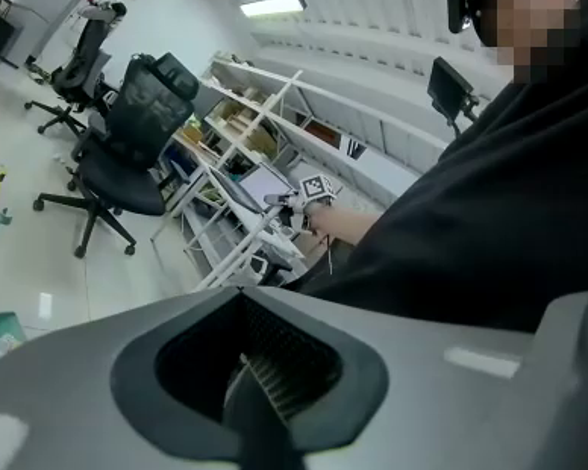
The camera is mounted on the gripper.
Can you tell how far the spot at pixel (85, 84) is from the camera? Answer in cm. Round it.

About 103 centimeters

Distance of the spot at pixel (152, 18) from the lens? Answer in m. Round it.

About 1.74 meters

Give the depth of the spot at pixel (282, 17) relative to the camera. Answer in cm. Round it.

About 244 centimeters

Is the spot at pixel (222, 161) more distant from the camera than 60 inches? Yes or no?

Yes

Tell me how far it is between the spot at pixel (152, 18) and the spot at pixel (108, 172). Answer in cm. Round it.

About 281 centimeters

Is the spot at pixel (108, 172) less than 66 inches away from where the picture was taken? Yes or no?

Yes

